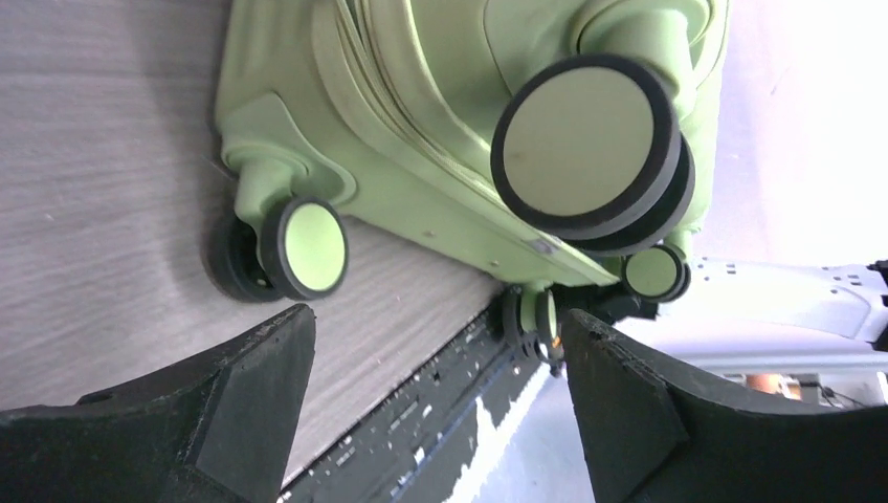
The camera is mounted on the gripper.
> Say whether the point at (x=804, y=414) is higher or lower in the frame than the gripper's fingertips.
Lower.
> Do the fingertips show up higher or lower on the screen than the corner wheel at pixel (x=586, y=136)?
Lower.
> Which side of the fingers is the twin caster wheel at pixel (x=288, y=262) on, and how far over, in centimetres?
7.2 centimetres to the left.
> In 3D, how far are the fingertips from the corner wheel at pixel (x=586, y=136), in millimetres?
Approximately 70 millimetres.
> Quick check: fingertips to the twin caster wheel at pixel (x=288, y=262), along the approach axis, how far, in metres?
Approximately 0.053 metres.
